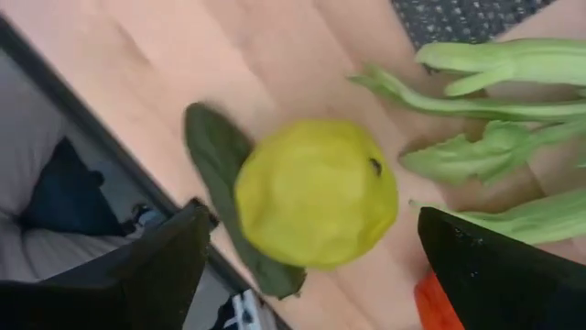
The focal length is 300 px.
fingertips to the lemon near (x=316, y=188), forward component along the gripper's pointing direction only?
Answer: 0.012 m
